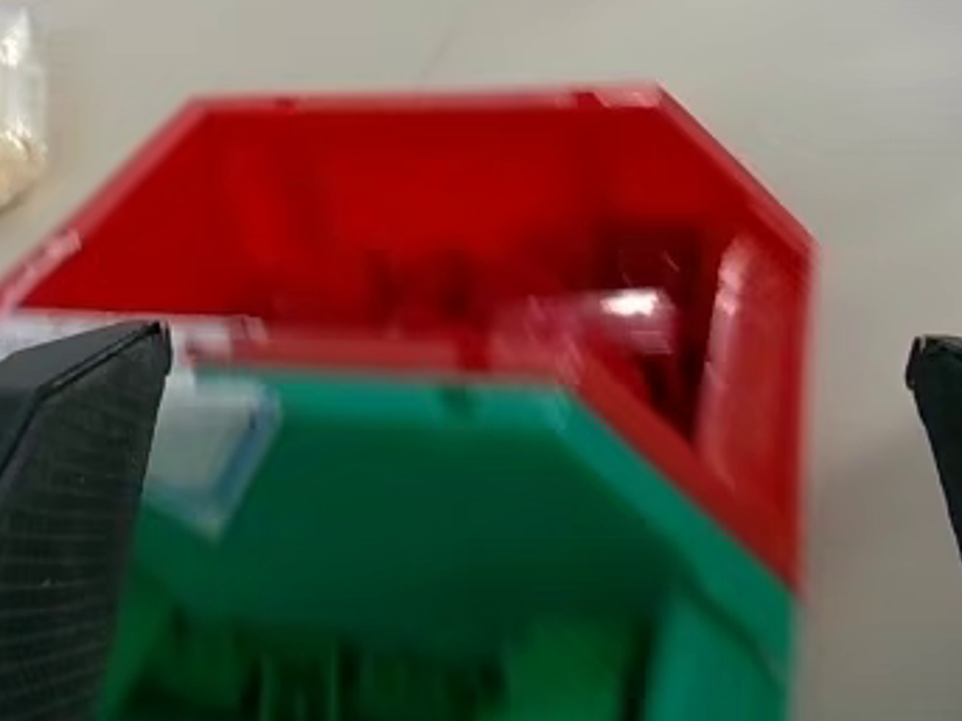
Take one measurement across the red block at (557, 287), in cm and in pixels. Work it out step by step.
Physical size ≈ 17.8 cm
Edge pixels: (130, 165), (804, 358)
Apparent size = √((804 − 130)² + (358 − 165)²) = 701 px
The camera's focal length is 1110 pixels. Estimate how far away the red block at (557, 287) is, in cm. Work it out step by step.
Distance = focal length × physical size ÷ apparent size = 1110 × 17.8 ÷ 701 = 28.2 cm
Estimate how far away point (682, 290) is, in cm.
27.6
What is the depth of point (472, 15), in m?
0.565
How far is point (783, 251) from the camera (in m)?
0.274
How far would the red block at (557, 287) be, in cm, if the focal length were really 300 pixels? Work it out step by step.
Distance = focal length × physical size ÷ apparent size = 300 × 17.8 ÷ 701 = 7.6 cm
